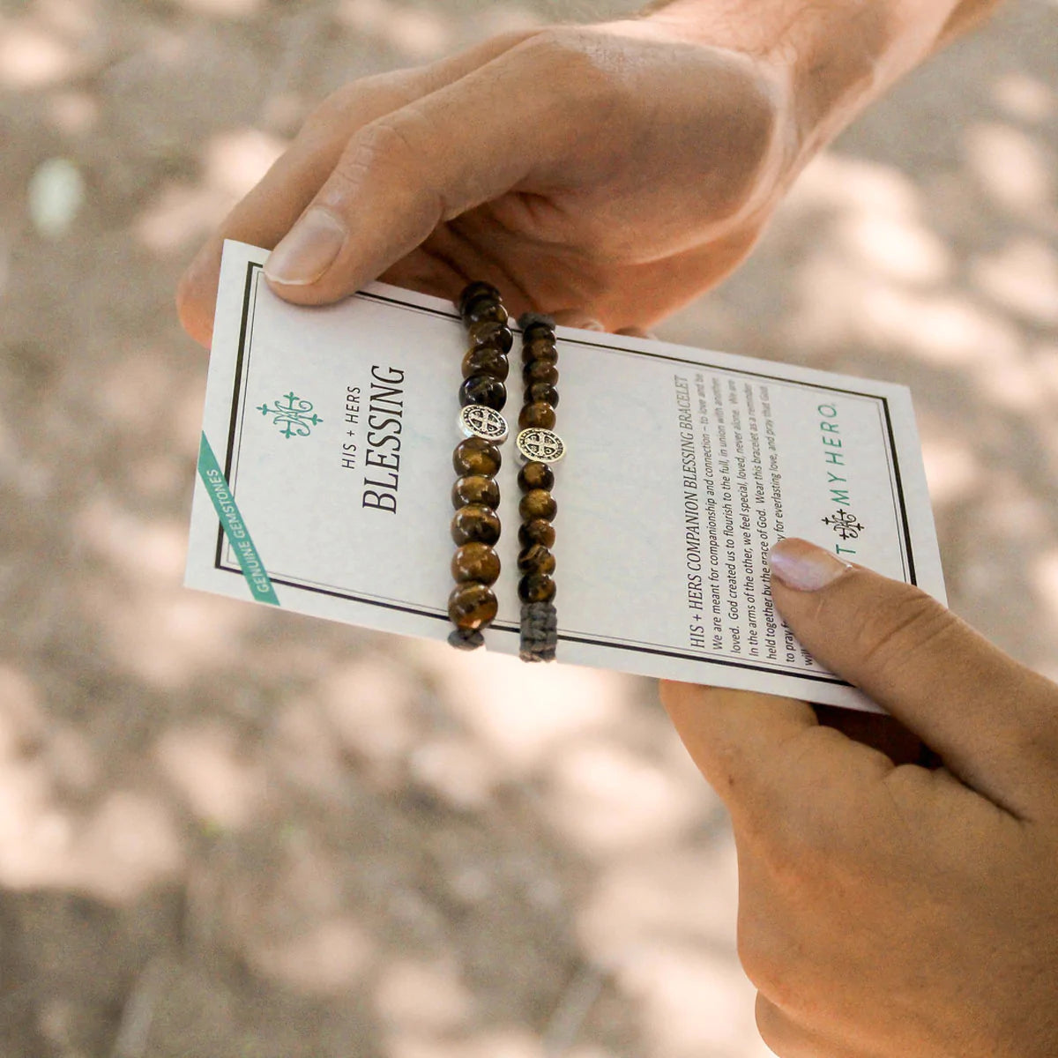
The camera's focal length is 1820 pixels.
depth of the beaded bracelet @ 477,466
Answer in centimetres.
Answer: 33.5 centimetres.
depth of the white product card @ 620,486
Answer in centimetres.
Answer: 34.7 centimetres.
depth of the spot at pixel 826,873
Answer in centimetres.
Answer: 30.7 centimetres.
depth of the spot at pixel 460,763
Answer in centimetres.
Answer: 47.4 centimetres.
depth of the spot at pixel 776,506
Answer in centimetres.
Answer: 34.8 centimetres.
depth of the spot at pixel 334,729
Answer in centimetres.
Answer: 47.3 centimetres.
